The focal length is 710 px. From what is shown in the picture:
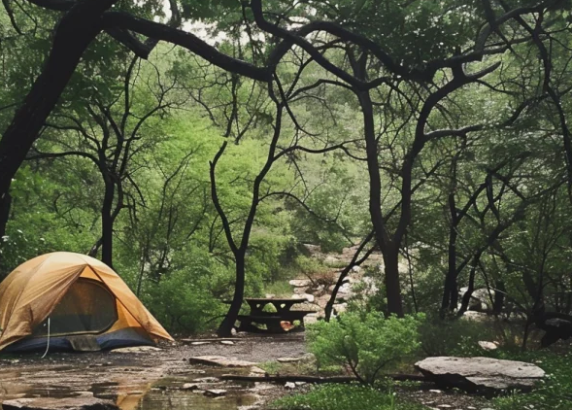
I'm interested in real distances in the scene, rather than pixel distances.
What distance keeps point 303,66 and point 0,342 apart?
24.8ft

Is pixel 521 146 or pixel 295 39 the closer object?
pixel 295 39

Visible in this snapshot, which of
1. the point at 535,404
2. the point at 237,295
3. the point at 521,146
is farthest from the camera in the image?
the point at 237,295

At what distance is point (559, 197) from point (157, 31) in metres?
9.05

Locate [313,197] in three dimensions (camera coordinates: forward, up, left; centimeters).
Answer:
(3097, 31, -118)

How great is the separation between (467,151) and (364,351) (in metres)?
7.58

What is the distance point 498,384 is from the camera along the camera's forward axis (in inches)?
344

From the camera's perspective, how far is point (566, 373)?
8.23 m

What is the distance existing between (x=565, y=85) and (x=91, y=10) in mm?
11221

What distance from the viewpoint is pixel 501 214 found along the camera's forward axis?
53.1 feet

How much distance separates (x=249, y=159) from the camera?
2298 centimetres

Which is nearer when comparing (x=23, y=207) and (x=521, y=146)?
(x=521, y=146)

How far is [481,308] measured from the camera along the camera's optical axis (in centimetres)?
2254

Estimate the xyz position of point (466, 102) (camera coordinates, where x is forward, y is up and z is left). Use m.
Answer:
(17.44, 2.47, -4.36)

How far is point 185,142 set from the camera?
21470 mm

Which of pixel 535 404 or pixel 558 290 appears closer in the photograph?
pixel 535 404

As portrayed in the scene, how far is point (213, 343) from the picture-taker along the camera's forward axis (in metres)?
16.7

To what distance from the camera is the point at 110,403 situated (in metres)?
8.11

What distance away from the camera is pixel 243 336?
19.0 meters

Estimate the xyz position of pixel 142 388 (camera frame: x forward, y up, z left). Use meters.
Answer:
(9.86, -2.58, 2.02)

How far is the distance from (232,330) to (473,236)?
25.9ft

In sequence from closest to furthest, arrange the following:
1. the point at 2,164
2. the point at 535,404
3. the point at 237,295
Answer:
the point at 2,164 → the point at 535,404 → the point at 237,295

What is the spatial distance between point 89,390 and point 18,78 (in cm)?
436
